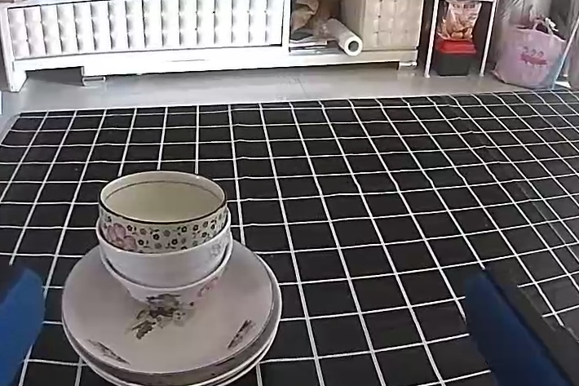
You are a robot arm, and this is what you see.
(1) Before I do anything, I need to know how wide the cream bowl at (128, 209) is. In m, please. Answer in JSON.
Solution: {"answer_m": 0.098}
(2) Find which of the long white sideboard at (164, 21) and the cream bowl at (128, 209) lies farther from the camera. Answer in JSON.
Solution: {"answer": "long white sideboard"}
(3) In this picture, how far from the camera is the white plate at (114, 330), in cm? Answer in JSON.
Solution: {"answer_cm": 38.3}
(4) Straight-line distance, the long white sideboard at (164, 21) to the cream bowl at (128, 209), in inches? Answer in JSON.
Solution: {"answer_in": 61.7}
